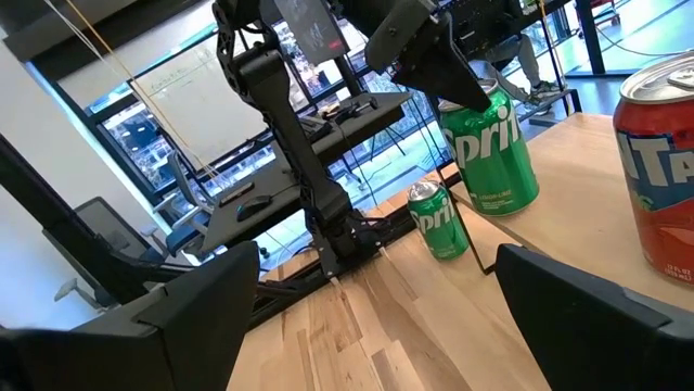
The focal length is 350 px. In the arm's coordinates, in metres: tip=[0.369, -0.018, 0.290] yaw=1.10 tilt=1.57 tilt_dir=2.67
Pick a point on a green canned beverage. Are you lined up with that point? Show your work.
Green canned beverage: at (429, 204)
Spot straight below the gripper: below the picture
Offset right in the picture ≈ 0.024 m
Offset up in the picture ≈ 0.380 m
Picture right, in the arm's axes = (cos(yaw), sin(yaw)) = (cos(1.10), sin(1.10)) = (0.454, 0.891)
Picture up, in the arm's axes = (-sin(yaw), cos(yaw)) = (-0.891, 0.454)
Move = offset right · picture right + offset up · picture up = 0.024 · (0.454, 0.891) + 0.380 · (-0.891, 0.454) = (-0.328, 0.194) m
Target = tip + move = (0.369, -0.018) + (-0.328, 0.194) = (0.041, 0.176) m
Distance to move = √((-0.328)² + 0.194²) = 0.381 m
Lined up (within 0.02 m)? 0.381 ≥ 0.02, so no
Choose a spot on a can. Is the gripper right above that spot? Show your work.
Can: at (485, 141)
Spot straight below the gripper: below the picture
Offset right in the picture ≈ 0.088 m
Offset up in the picture ≈ 0.209 m
Picture right, in the arm's axes = (cos(yaw), sin(yaw)) = (cos(1.10), sin(1.10)) = (0.454, 0.891)
Picture up, in the arm's axes = (-sin(yaw), cos(yaw)) = (-0.891, 0.454)
Move = offset right · picture right + offset up · picture up = 0.088 · (0.454, 0.891) + 0.209 · (-0.891, 0.454) = (-0.146, 0.173) m
Target = tip + move = (0.369, -0.018) + (-0.146, 0.173) = (0.223, 0.155) m
Distance to move = √((-0.146)² + 0.173²) = 0.226 m
Lined up (within 0.02 m)? 0.226 ≥ 0.02, so no
